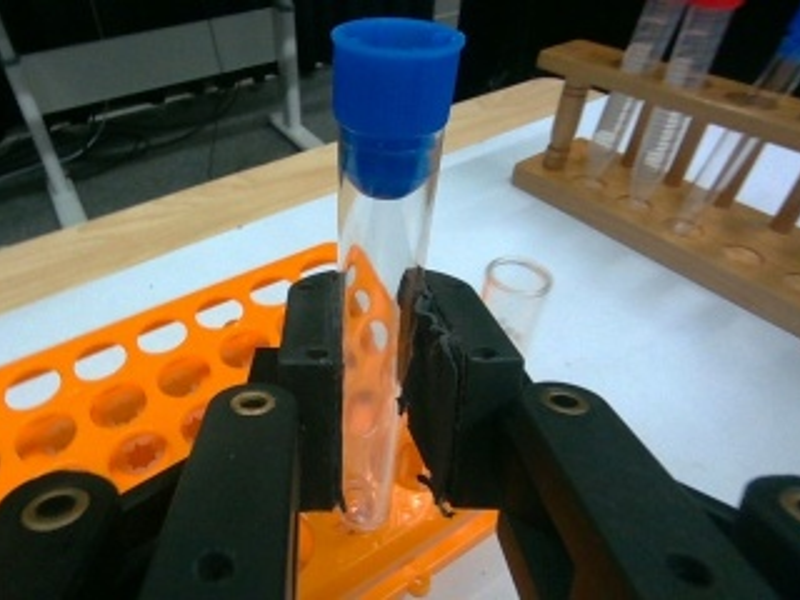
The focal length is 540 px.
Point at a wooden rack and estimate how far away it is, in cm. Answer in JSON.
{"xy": [761, 261], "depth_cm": 27.0}
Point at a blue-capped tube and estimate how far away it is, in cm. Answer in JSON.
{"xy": [393, 53], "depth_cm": 5.3}
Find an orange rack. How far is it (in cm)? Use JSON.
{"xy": [91, 406], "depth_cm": 17.3}
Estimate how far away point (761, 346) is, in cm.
24.7
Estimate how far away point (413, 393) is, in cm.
8.9
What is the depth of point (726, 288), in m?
0.269
